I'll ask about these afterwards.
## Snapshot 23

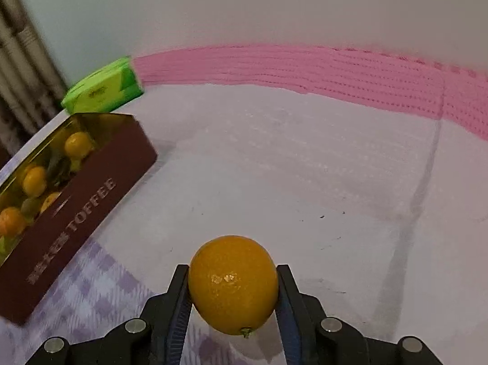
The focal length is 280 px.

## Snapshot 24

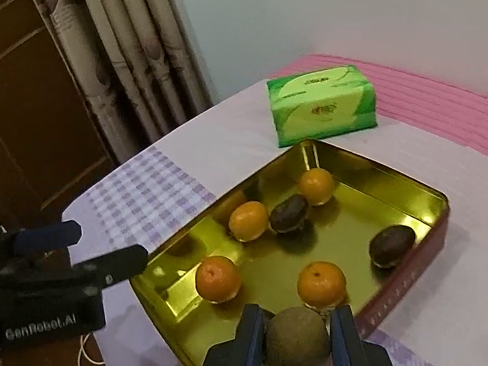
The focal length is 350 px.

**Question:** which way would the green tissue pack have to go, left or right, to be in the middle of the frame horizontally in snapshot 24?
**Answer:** left

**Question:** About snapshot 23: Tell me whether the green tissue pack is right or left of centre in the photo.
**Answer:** left

